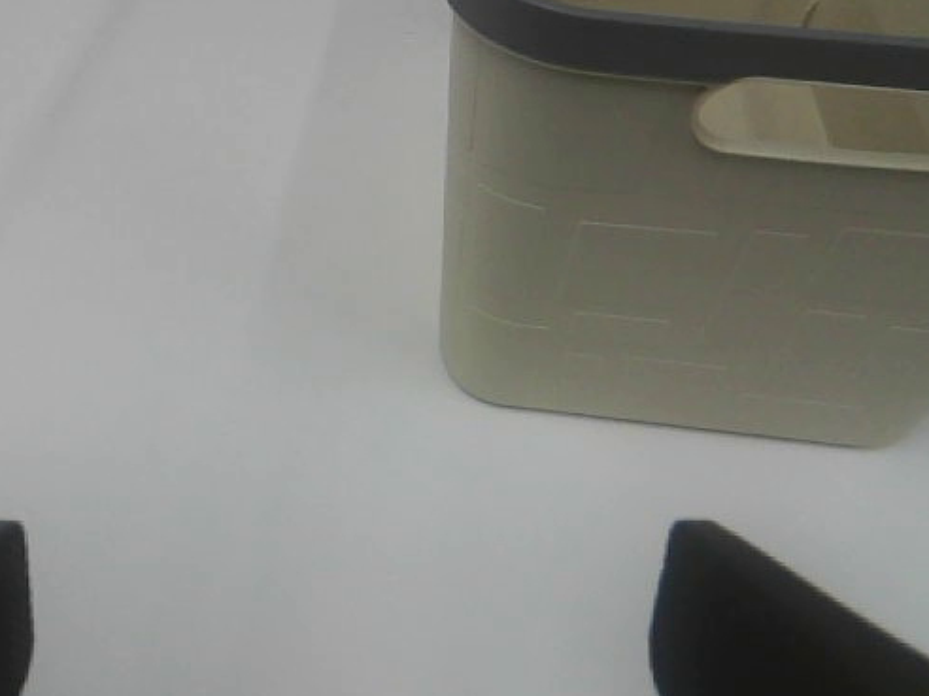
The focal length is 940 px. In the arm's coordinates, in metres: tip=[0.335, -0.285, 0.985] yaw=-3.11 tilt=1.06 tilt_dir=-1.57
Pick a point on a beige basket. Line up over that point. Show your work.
Beige basket: at (644, 283)
Spot straight below the gripper: below the image
Error right in the image ≈ 0.123 m
Error up in the image ≈ 0.187 m
Image right, in the arm's axes = (cos(yaw), sin(yaw)) = (cos(-3.11), sin(-3.11)) = (-1.000, -0.032)
Image up, in the arm's axes = (-sin(yaw), cos(yaw)) = (0.032, -1.000)
Move = error right * image right + error up * image up = 0.123 * (-1.000, -0.032) + 0.187 * (0.032, -1.000) = (-0.117, -0.191) m
Target = tip + move = (0.335, -0.285) + (-0.117, -0.191) = (0.218, -0.476) m
Length of the move = sqrt((-0.117)^2 + (-0.191)^2) = 0.224 m
Lined up before the move (within 0.02 m)? 0.224 >= 0.02, so no
